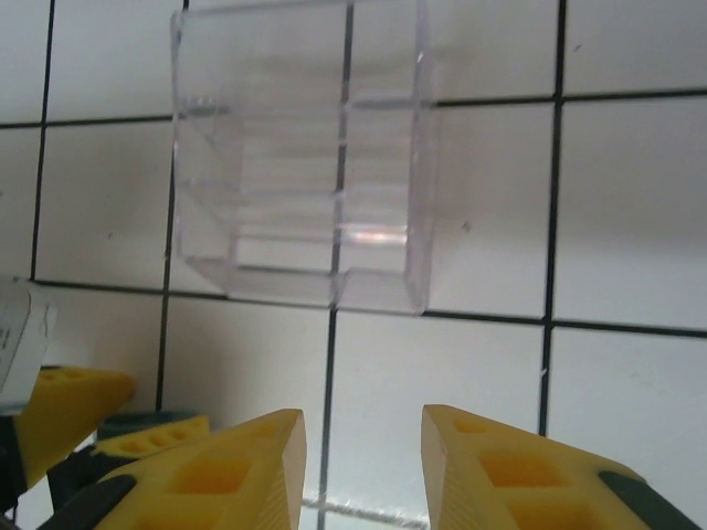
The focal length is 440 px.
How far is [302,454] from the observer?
8.9 cm

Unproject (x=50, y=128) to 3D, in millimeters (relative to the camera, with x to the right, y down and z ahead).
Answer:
(-191, -89, 272)

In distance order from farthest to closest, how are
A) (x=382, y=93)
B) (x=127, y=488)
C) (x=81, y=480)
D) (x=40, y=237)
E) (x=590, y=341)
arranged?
(x=40, y=237), (x=382, y=93), (x=590, y=341), (x=81, y=480), (x=127, y=488)

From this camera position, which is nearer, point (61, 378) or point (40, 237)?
point (61, 378)

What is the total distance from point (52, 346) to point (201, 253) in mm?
119

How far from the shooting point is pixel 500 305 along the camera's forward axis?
0.20m

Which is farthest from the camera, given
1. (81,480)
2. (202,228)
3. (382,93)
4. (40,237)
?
(40,237)

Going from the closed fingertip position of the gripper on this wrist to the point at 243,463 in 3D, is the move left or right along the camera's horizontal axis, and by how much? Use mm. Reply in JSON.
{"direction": "left", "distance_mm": 19}

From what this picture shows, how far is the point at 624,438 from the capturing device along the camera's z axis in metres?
0.18

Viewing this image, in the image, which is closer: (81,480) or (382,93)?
(81,480)

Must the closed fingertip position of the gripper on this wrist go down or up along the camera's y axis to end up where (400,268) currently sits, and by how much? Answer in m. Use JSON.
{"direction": "up", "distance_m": 0.035}

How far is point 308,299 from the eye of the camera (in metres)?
0.22

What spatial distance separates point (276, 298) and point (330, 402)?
59 millimetres

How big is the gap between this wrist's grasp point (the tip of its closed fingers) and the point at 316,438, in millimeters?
137

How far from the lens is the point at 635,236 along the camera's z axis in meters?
0.18

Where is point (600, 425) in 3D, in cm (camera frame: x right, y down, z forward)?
(10.6, 6.7, 18.5)

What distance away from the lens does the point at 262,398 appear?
0.23 m

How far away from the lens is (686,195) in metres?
0.18

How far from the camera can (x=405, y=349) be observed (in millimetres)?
208

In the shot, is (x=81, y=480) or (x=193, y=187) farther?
(x=193, y=187)

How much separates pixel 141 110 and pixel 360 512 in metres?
0.25

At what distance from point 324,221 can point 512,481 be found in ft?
0.55

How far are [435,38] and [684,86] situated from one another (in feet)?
0.36

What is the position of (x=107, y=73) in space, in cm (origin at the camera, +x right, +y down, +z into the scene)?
(-14.8, -11.9, 26.1)

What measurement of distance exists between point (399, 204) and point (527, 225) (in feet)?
0.20

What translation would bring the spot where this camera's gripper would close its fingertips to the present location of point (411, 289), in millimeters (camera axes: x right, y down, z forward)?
(26, -25, 115)

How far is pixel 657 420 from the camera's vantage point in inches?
7.07
